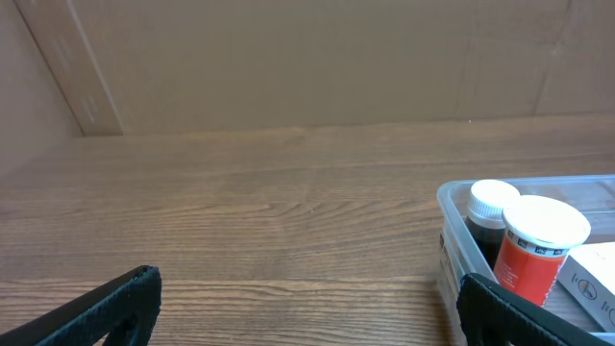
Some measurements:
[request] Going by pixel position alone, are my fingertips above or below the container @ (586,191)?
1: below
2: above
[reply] 1
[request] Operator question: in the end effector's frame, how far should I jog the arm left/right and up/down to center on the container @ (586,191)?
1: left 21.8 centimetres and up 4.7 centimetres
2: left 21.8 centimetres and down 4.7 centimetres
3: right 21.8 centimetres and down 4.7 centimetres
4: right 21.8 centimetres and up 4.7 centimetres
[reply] 3
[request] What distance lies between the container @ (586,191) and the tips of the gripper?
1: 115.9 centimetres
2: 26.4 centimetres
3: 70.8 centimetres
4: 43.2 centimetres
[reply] 2
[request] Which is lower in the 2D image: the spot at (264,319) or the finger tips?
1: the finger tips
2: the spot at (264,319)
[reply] 2
